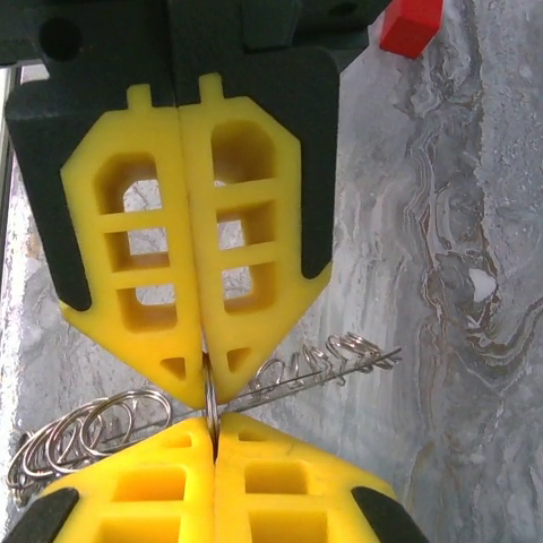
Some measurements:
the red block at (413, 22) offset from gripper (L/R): Right 13.7 cm.
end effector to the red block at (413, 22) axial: 26.8 cm.
